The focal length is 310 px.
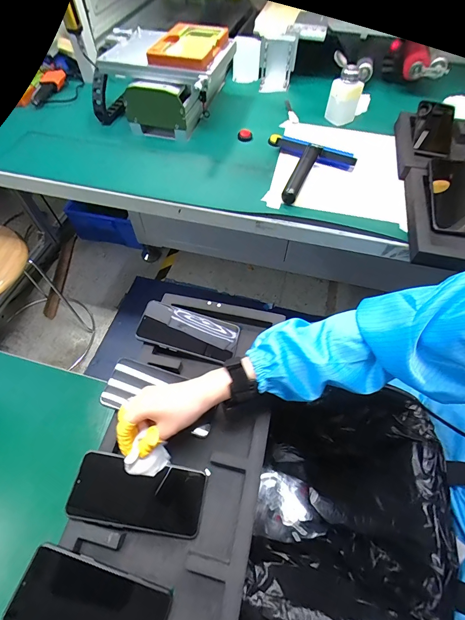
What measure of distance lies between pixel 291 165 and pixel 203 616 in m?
0.794

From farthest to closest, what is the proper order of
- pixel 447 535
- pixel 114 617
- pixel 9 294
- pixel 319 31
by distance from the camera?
pixel 9 294, pixel 319 31, pixel 447 535, pixel 114 617

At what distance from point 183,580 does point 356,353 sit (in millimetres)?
333

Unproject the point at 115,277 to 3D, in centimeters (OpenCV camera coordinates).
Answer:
(-53.5, -14.6, 143.7)

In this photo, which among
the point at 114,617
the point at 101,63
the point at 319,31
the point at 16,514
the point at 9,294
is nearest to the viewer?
the point at 114,617

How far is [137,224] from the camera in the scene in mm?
1294

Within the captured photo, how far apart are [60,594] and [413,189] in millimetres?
836

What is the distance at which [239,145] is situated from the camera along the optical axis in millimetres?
719

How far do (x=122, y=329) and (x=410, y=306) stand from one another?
1.091 metres

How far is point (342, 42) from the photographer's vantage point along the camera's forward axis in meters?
0.948

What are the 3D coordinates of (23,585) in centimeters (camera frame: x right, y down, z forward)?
(-22.6, 29.9, 33.7)

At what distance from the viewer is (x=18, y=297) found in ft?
4.299

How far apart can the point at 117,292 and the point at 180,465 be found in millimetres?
1091

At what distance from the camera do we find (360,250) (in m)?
0.561

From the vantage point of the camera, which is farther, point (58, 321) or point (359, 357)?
point (58, 321)

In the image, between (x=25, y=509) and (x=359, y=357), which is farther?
(x=25, y=509)

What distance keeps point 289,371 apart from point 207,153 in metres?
0.535

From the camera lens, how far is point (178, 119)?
0.687 m

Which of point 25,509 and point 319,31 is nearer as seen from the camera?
point 25,509

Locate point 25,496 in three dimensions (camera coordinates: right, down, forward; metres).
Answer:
(-0.343, 0.309, 0.515)

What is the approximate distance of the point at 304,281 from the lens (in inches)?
53.48

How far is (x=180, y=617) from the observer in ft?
1.145

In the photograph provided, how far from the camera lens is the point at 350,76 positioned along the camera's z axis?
76.2 cm
